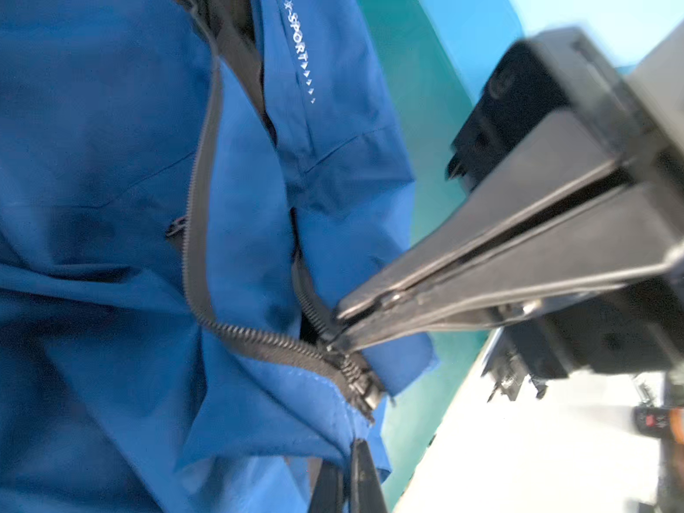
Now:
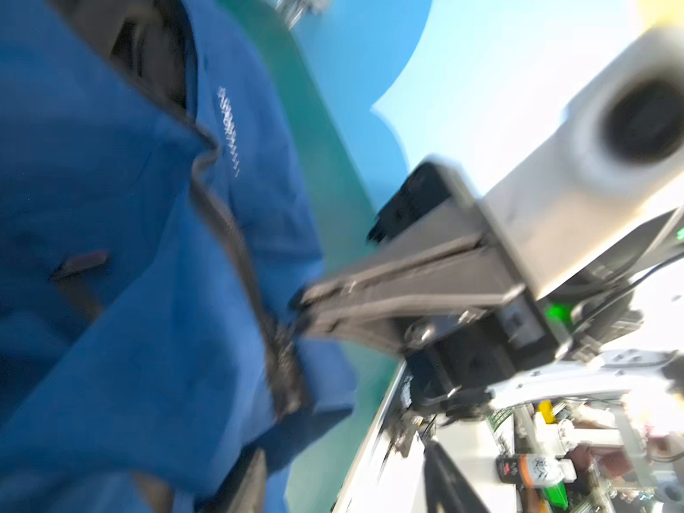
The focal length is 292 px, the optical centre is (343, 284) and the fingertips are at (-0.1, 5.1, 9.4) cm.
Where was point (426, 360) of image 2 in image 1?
[535, 331]
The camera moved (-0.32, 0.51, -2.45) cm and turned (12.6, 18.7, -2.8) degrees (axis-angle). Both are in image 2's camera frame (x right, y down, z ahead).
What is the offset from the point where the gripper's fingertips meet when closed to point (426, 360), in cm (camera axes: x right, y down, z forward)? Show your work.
In image 1: (535, 331)
Lens distortion: small, but non-square pixels can throw off triangulation
Depth ~ 14.6 cm
Right of the camera ~ 4.1 cm
Down from the camera ~ 3.5 cm
Offset = (right, down, depth) - fingertips = (4.1, 3.5, 14.6) - (-0.1, 5.1, 9.4) = (4.2, -1.6, 5.2) cm
Between the fingers? no
